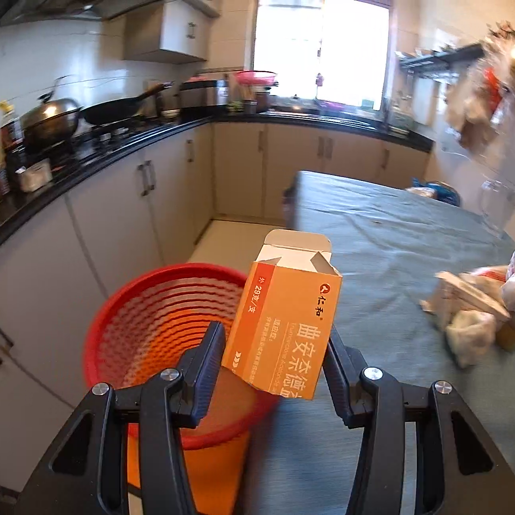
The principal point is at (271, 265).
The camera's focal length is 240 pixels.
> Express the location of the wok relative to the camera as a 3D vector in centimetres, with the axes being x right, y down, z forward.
[-65.7, -64.9, 70.1]
